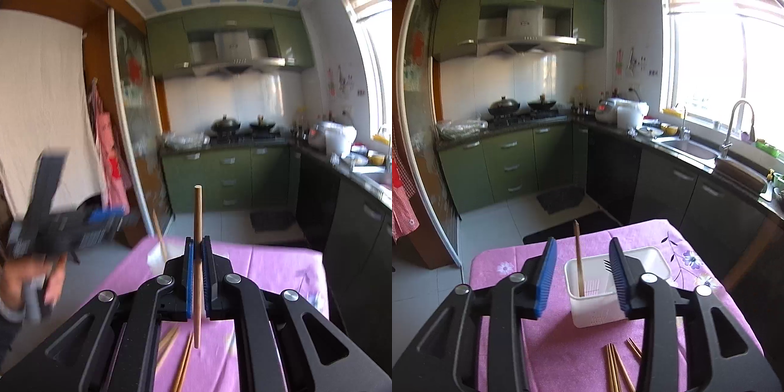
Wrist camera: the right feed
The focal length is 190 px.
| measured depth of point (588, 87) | 202 centimetres |
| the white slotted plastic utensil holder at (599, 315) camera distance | 25 centimetres |
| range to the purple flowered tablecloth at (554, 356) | 24 centimetres |
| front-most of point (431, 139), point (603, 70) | Point (431, 139) |
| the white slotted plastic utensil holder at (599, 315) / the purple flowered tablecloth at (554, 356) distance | 12 centimetres |
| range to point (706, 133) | 116 centimetres |
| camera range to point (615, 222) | 163 centimetres |
